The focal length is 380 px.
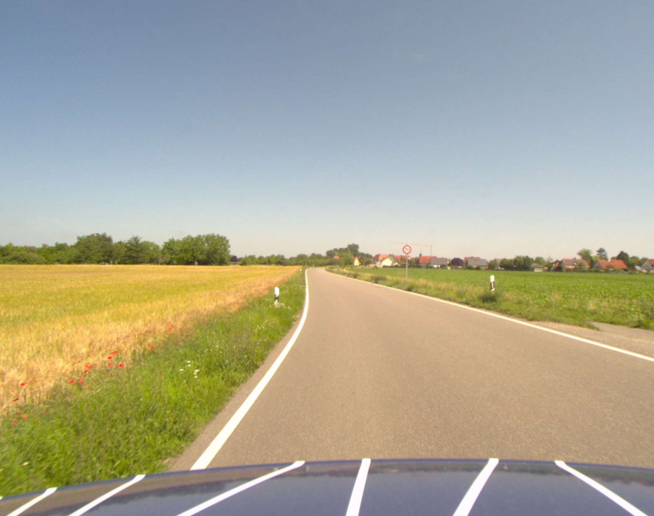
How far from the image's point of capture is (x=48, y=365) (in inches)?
266

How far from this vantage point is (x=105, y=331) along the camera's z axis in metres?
9.91

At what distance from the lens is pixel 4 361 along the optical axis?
7341mm

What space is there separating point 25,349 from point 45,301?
11.4 meters

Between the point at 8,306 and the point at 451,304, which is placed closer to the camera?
the point at 451,304

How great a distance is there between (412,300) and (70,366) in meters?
12.9

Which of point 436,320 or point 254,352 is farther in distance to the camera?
point 436,320

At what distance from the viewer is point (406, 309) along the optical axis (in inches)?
538

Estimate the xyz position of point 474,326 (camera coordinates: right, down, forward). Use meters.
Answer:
(3.93, 1.79, 9.46)

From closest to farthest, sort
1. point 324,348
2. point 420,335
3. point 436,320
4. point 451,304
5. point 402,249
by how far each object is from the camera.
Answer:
point 324,348
point 420,335
point 436,320
point 451,304
point 402,249

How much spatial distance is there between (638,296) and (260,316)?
2890 cm

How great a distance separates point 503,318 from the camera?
33.9 feet

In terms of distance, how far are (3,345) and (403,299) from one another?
13.4m

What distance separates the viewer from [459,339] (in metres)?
7.97

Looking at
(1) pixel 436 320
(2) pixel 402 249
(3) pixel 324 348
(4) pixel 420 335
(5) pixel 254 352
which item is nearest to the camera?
(5) pixel 254 352

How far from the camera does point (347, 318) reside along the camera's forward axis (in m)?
12.2

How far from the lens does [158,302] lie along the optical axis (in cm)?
1737

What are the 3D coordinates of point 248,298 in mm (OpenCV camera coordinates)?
(-3201, 1746, 16503)

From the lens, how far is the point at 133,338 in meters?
7.54

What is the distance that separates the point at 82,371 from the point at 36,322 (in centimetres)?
871

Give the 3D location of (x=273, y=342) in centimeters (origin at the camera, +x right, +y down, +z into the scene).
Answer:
(-111, 188, 847)

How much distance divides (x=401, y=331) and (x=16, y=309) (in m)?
14.2

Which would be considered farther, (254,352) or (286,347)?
(286,347)
